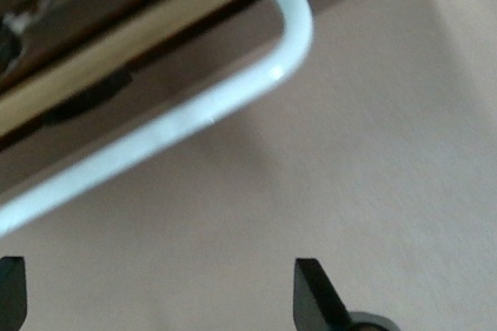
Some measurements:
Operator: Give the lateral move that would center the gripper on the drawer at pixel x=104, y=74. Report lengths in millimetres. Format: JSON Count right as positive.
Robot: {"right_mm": -18}
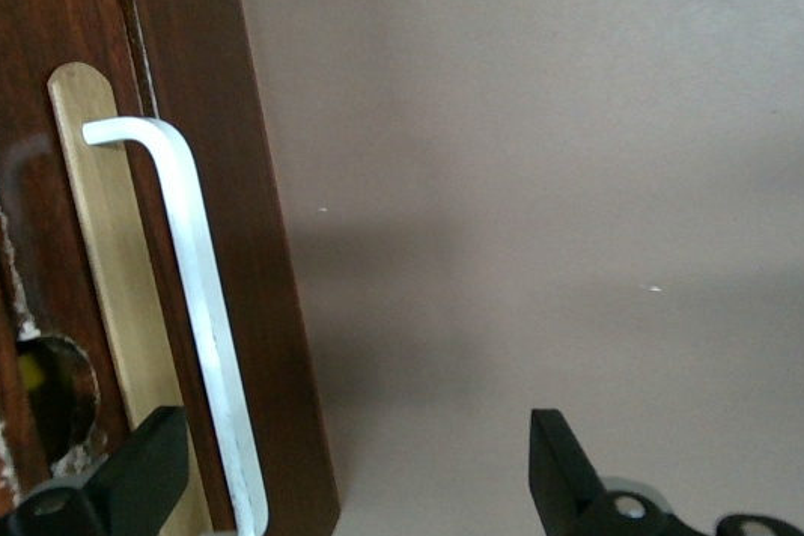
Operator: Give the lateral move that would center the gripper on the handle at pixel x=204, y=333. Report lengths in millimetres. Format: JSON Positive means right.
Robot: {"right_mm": -55}
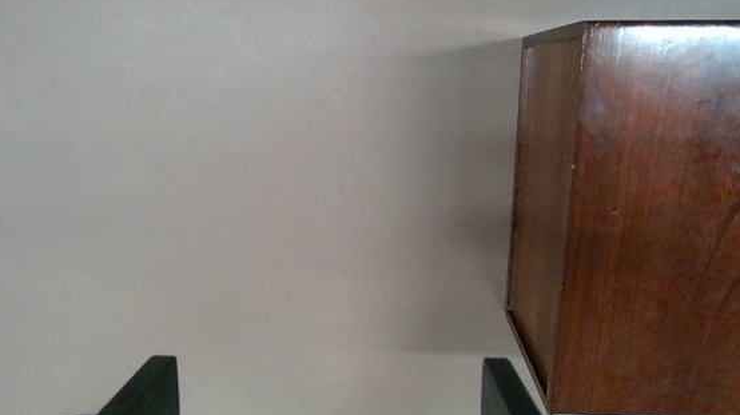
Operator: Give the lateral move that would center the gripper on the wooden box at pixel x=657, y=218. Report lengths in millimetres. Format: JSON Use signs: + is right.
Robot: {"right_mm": 251}
